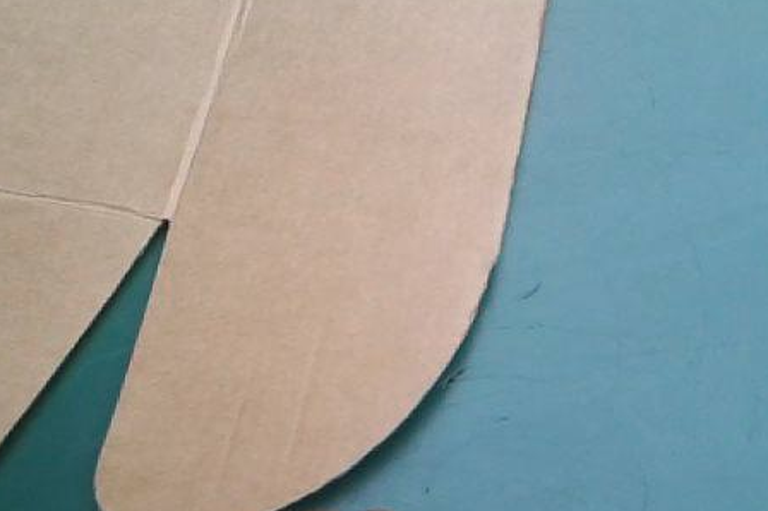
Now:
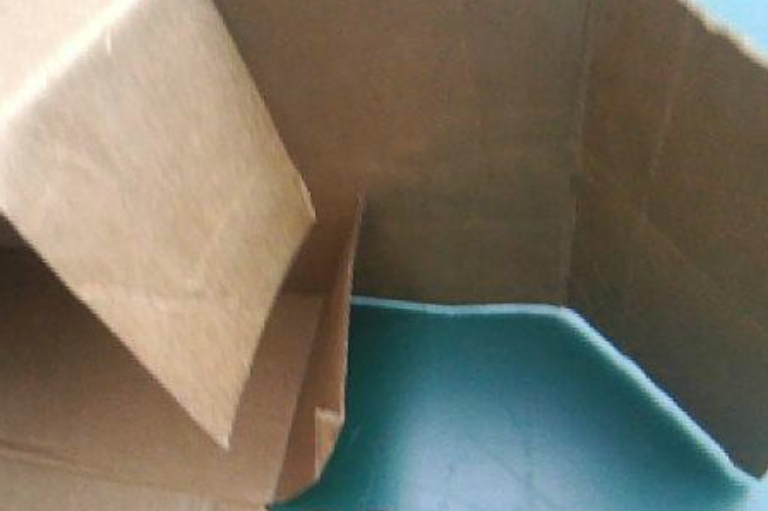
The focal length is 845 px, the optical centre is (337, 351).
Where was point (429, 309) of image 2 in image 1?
out of view
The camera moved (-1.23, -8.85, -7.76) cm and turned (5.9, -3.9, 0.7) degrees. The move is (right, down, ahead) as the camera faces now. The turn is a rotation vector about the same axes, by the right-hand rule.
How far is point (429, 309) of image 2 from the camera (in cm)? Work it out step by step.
In image 1: out of view, so can't triangulate
Depth by eye ≈ 37.5 cm
